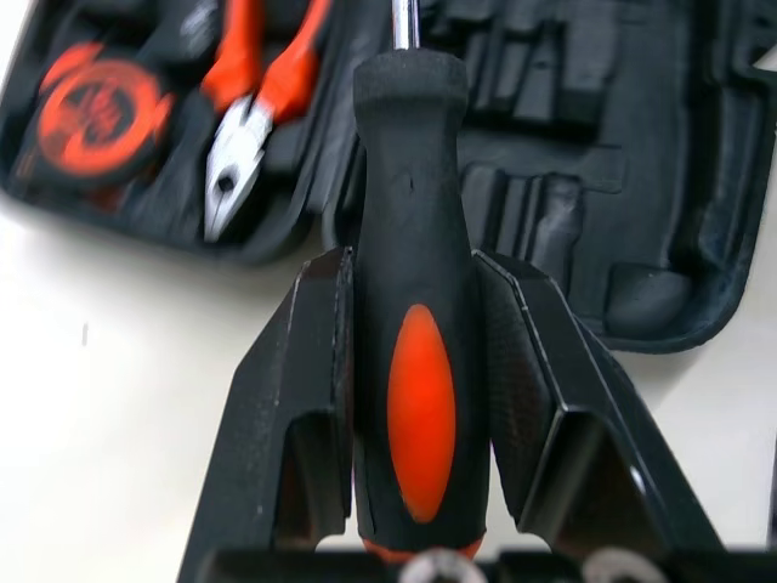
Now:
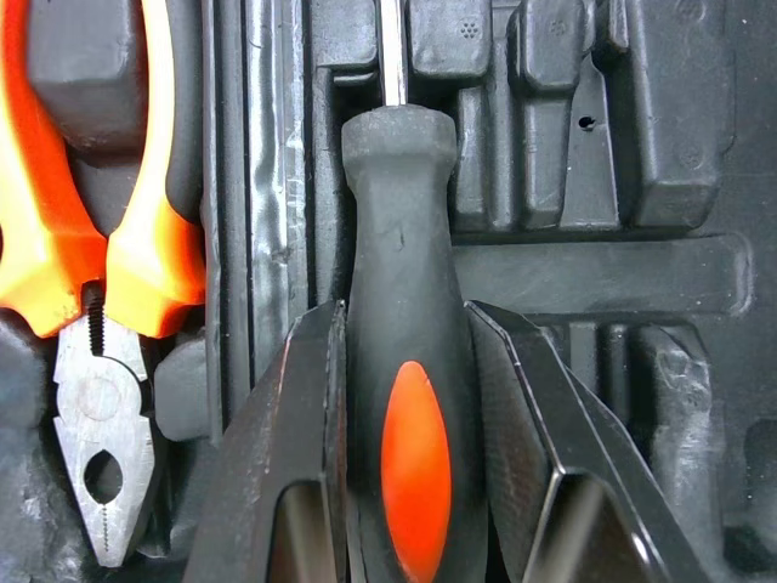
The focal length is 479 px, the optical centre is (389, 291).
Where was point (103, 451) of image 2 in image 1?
[227, 177]
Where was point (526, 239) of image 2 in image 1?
[496, 125]
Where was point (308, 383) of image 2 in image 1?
on the gripper
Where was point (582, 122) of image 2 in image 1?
[538, 64]
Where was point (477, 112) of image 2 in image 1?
[480, 47]
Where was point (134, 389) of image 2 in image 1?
[259, 144]
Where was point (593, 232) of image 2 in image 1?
[534, 125]
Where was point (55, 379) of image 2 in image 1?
[217, 133]
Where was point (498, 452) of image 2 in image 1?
on the gripper
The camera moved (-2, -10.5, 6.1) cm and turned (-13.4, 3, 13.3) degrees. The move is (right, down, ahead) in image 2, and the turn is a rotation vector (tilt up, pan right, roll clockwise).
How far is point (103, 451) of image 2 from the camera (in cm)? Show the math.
In image 1: (227, 177)
Lens distortion: small
Without the rotation = (227, 177) rotated by (13.4, -3, -13.3) degrees = (146, 96)
Parallax in y = 96 - 451 = -355 px
Pixels from centre = 96 - 291 = -195 px
Depth = (focal length * move down - pixels from centre * move ahead) / parallax = (479 * (-10.5) - (-195) * 6.1) / (-355) = (-5029.5 - (-1189.5)) / (-355) = -3840 / (-355) = 10.8 cm
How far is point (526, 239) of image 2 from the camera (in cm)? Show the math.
In image 1: (496, 125)
Lens distortion: small
Without the rotation = (496, 125) rotated by (13.4, -3, -13.3) degrees = (422, -32)
Parallax in y = -32 - 239 = -271 px
Pixels from centre = -32 - 291 = -323 px
Depth = (focal length * move down - pixels from centre * move ahead) / parallax = (479 * (-10.5) - (-323) * 6.1) / (-271) = (-5029.5 - (-1970.3)) / (-271) = -3059.2 / (-271) = 11.3 cm
